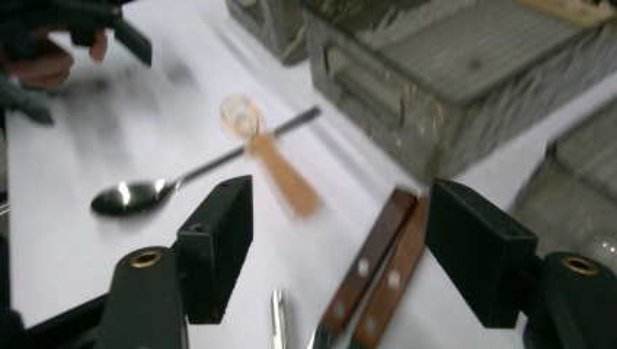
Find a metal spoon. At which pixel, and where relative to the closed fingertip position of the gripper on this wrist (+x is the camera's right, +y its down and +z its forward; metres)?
[138,195], offset (-0.131, 0.009, 0.116)

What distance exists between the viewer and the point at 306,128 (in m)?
0.259

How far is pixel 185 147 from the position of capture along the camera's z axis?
265mm

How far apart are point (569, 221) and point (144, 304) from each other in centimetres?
16.2

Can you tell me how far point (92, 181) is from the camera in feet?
0.840

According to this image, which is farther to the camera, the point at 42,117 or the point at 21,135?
the point at 21,135

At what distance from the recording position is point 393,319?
16.8 centimetres

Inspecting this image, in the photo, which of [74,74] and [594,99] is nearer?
[594,99]

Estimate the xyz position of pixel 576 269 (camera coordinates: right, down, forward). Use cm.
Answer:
(5.2, 1.9, 6.1)

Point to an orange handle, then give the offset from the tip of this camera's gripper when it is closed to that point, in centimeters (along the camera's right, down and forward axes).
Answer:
[281,170], offset (-2.8, -0.9, 11.5)

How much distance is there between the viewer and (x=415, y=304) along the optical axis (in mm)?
171

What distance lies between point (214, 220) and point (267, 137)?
181 millimetres

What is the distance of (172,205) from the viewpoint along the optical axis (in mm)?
230

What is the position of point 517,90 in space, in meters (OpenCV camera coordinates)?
(0.113, -0.045, 0.169)

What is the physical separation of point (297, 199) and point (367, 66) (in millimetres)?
96

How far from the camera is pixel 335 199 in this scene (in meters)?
0.216

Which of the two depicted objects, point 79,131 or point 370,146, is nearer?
point 370,146

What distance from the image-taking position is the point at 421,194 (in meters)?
0.210

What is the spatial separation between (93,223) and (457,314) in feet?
0.812
